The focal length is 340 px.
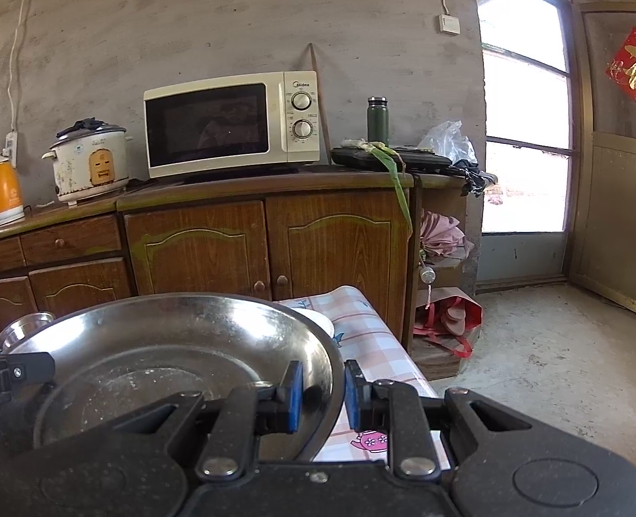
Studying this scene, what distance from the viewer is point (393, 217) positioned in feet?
2.797

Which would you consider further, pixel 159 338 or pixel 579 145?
pixel 579 145

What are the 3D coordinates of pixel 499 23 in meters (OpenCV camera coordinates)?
(0.968, -1.300, 1.310)

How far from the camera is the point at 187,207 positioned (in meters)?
0.776

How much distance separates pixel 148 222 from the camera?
77.2 cm

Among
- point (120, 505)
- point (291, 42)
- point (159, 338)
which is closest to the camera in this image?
point (120, 505)

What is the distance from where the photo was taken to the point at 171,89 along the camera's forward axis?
0.744m

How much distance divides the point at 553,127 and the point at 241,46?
1.732m

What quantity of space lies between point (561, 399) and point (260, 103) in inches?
51.78

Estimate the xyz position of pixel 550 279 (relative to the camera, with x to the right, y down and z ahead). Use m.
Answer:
(1.464, 0.102, 1.774)

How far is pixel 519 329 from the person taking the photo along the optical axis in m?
1.322

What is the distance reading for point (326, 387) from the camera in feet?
0.443

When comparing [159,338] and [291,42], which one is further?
[291,42]

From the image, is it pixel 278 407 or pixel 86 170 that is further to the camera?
pixel 86 170

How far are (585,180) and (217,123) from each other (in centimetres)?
201.0

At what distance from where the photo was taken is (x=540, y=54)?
1.390 meters

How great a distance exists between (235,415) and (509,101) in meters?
1.946

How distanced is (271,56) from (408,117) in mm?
583

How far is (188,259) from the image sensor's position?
81.5cm

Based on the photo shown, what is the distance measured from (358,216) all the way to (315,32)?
2.692 feet

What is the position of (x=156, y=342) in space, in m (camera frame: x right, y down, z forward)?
(-0.107, 0.054, 0.202)

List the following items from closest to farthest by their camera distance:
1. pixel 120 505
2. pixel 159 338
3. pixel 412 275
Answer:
pixel 120 505, pixel 159 338, pixel 412 275

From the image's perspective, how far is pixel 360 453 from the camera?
344 millimetres
